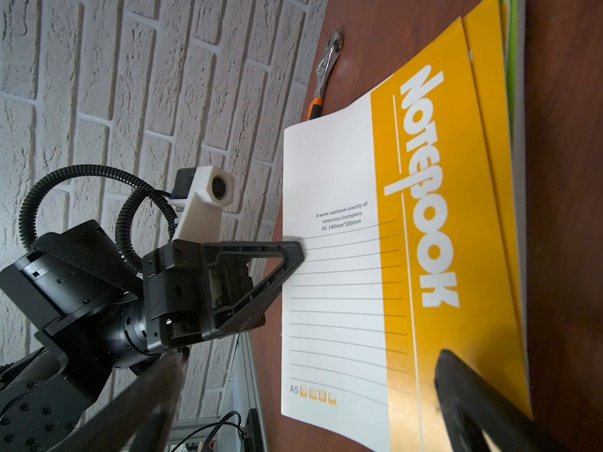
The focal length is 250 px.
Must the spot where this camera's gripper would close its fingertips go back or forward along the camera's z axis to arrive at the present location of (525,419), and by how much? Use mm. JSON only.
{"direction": "back", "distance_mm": 33}

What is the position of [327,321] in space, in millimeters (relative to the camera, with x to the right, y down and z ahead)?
(19, 64, 183)

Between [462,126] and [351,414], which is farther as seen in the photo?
[351,414]

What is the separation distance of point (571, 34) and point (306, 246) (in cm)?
17.8

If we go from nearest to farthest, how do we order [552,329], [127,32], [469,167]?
[552,329]
[469,167]
[127,32]

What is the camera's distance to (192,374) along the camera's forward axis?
59.7 cm

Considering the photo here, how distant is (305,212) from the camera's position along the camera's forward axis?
0.218m

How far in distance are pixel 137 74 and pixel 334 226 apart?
0.436 meters

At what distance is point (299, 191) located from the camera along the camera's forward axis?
22.8 cm

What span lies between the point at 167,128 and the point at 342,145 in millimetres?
380

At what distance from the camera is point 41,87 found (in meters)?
0.389

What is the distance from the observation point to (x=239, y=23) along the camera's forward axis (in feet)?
1.458

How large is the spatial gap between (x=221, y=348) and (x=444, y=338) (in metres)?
0.585

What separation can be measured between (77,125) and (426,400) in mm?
557

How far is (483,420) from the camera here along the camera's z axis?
0.071m

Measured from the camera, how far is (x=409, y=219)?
0.142m

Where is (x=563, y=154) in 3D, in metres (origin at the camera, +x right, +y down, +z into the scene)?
(0.103, -0.026, 0.095)

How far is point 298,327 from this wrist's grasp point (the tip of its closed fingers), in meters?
0.110

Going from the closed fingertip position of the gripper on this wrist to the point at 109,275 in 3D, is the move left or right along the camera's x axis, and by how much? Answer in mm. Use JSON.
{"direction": "left", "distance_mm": 158}

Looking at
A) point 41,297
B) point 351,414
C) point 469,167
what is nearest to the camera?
point 469,167

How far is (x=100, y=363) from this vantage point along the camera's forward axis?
224mm

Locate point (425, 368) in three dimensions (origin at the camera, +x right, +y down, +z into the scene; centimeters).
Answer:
(6.2, 6.6, 12.5)

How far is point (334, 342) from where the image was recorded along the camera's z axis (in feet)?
0.579

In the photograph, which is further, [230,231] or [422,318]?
[230,231]

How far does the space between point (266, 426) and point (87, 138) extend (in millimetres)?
494

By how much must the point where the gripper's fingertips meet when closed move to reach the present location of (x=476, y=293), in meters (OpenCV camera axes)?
(0.072, -0.022, 0.012)

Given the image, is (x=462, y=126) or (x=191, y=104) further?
(x=191, y=104)
